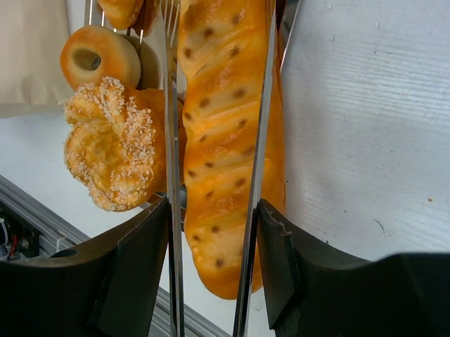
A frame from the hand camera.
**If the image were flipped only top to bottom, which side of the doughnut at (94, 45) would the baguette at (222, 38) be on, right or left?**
Right

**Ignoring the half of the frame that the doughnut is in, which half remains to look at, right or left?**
Right

